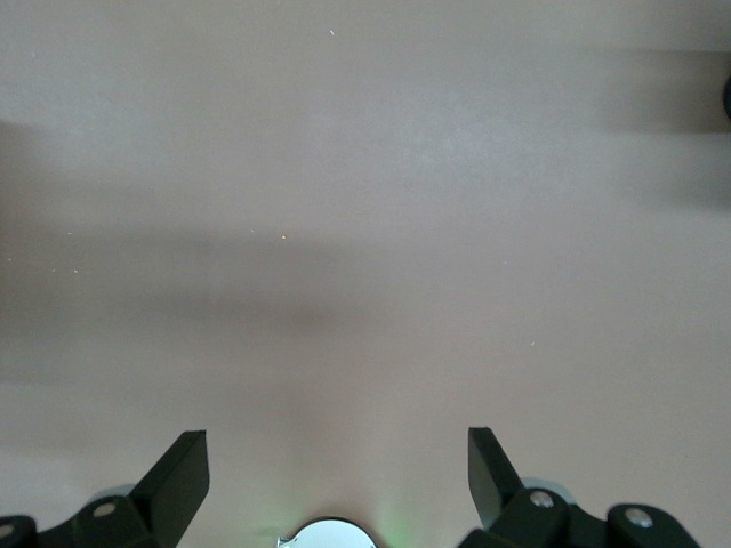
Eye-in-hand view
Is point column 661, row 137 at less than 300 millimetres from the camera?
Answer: No
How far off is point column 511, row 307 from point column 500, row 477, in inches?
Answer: 21.5 inches
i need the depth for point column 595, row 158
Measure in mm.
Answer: 587 millimetres
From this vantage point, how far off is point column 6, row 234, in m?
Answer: 0.637 metres
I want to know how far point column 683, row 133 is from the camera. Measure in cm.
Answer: 57.6 centimetres
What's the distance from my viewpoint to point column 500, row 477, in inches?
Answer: 4.6 inches
